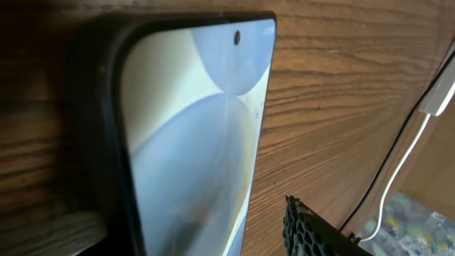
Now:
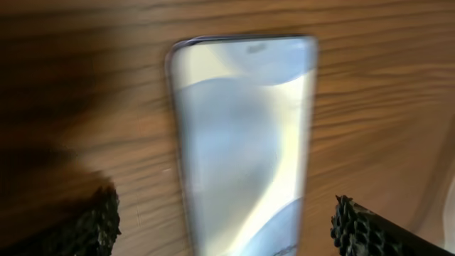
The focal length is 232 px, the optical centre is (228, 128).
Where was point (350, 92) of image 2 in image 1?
[334, 75]
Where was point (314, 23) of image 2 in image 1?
out of view
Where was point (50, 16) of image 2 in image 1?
out of view
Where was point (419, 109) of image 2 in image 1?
[386, 102]
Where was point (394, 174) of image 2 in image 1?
[353, 164]
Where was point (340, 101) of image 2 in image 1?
[324, 83]
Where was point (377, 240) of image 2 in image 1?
on the gripper
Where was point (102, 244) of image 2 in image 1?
on the gripper
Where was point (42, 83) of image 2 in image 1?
out of view
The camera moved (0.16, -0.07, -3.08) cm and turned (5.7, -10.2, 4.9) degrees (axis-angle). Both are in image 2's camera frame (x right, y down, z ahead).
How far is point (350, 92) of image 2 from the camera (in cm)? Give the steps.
Match in image 1: (334, 75)
Lens distortion: small
Corrected for the turn = (334, 75) rotated by (-5.7, 10.2, -4.9) degrees = (381, 83)
Disparity in x = 381 - 350 = 31 px
Pixels from centre = 381 - 228 = 153 px
Depth = (focal length * move right - pixels from centre * move ahead) / disparity = (232 * 0.16 - 153 * (-3.08)) / 31 = (37.12 - (-471.24)) / 31 = 508.36 / 31 = 16.4 cm
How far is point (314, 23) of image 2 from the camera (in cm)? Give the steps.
Match in image 1: out of view, so can't triangulate
Depth by eye: about 12.7 cm
